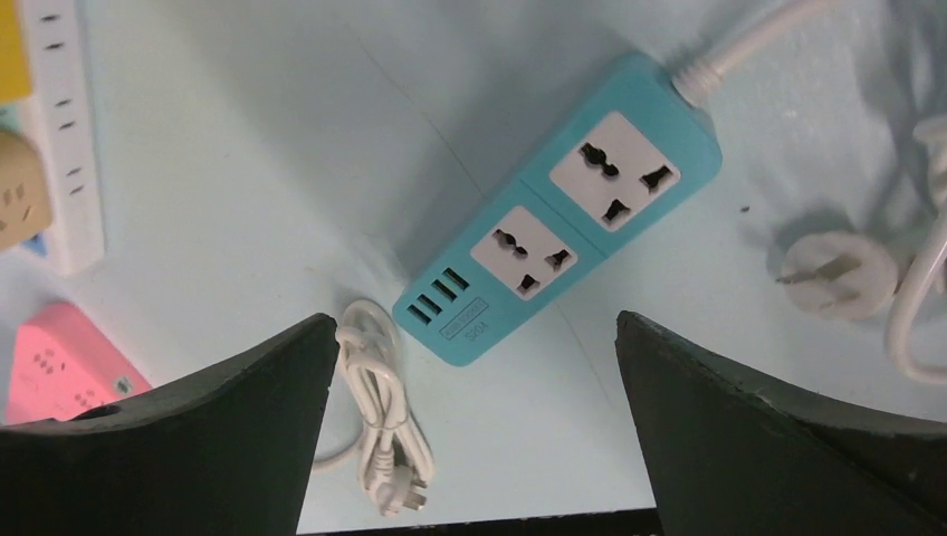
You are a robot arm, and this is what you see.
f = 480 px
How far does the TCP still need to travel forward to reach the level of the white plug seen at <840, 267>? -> ~29 mm
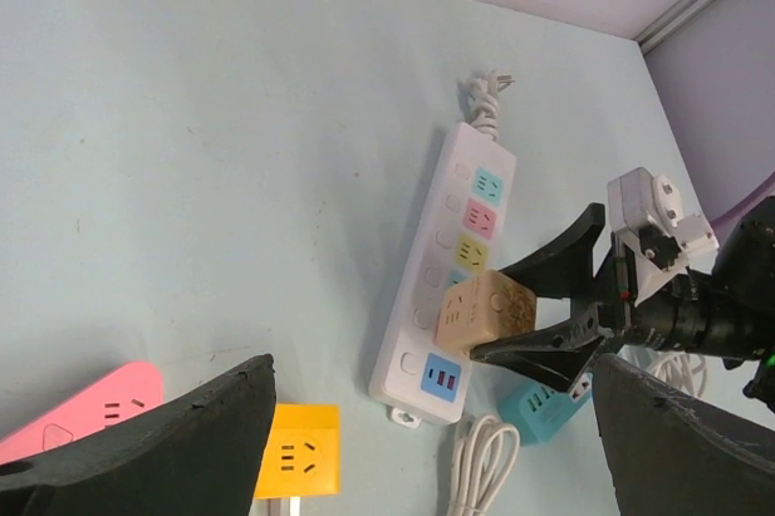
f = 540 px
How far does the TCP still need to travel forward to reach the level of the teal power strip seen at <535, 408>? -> ~165 mm
